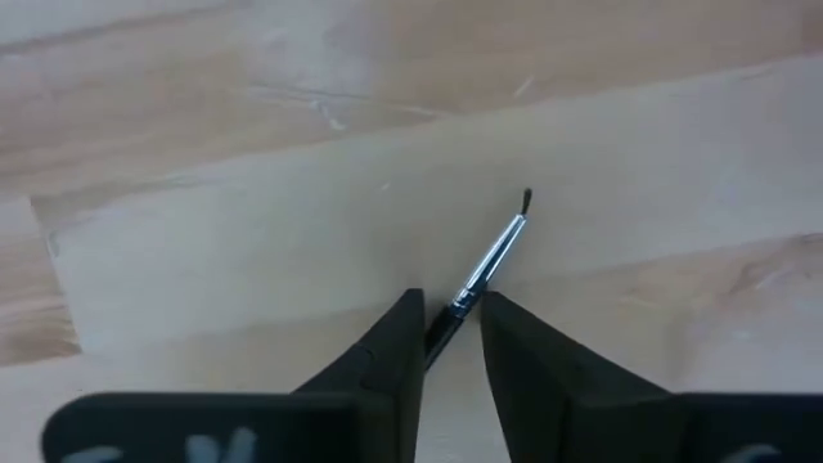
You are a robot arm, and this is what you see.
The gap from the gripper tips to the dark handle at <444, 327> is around 0.6 cm.
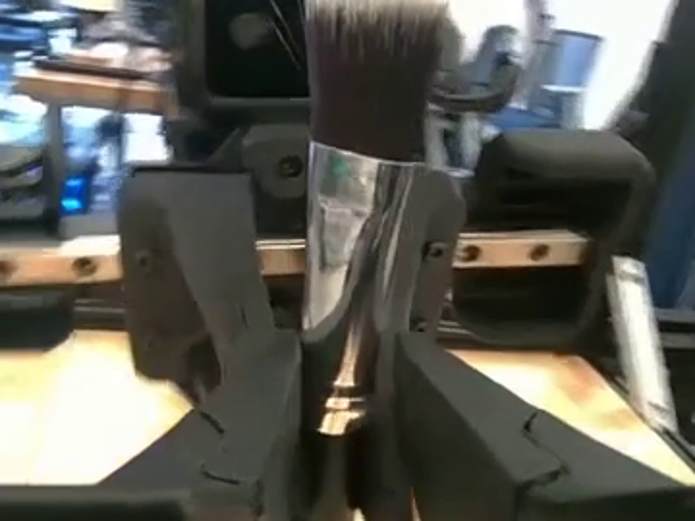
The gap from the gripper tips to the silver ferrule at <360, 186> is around 3.3 cm.
